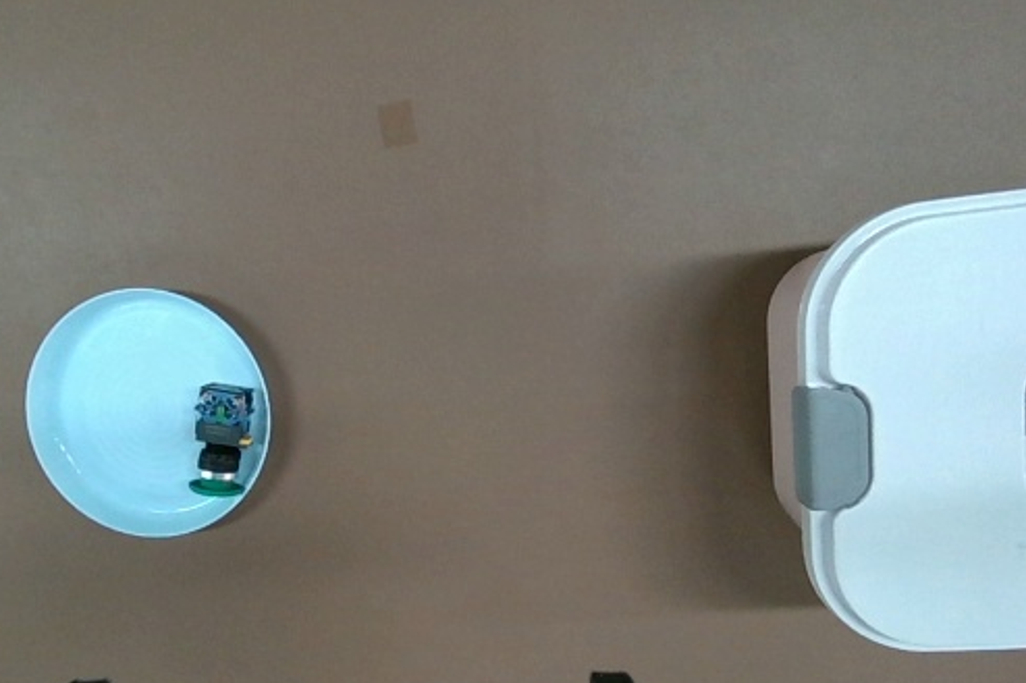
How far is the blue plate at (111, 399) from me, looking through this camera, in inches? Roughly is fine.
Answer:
24 inches
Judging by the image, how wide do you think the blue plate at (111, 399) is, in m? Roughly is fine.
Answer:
0.18 meters
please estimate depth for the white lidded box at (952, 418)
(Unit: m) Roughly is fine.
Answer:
0.41 meters
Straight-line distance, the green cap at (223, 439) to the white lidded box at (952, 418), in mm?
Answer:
441 millimeters
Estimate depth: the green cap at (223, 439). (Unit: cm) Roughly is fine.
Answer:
57 centimeters
